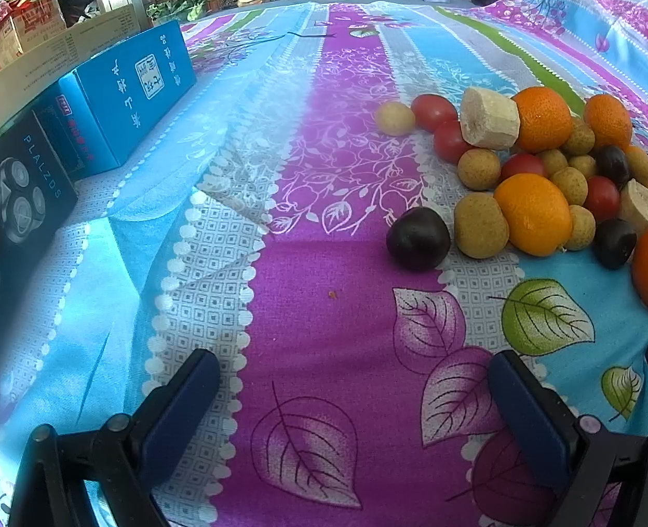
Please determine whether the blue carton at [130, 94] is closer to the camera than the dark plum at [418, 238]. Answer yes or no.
No

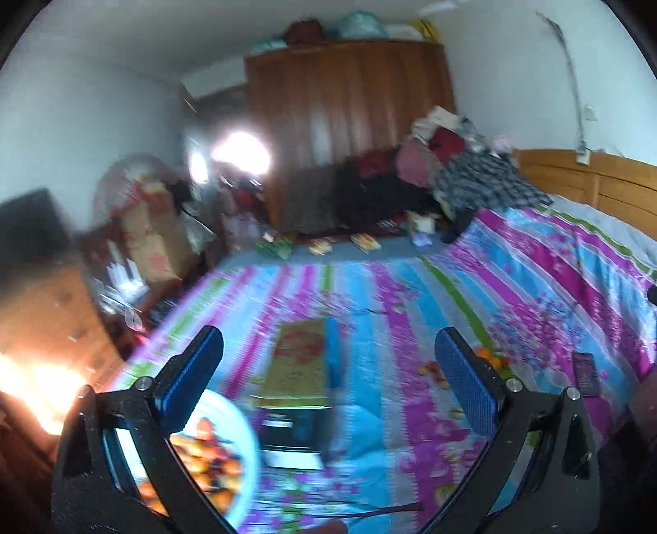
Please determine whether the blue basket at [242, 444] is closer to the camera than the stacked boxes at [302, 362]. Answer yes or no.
Yes

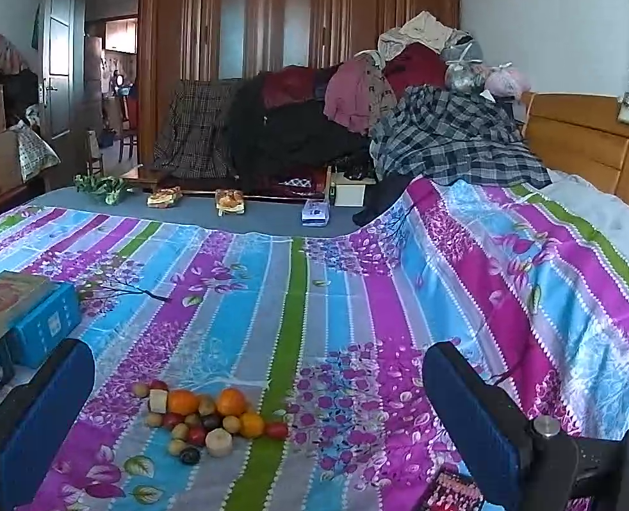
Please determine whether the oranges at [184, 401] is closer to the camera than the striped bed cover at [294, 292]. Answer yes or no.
Yes

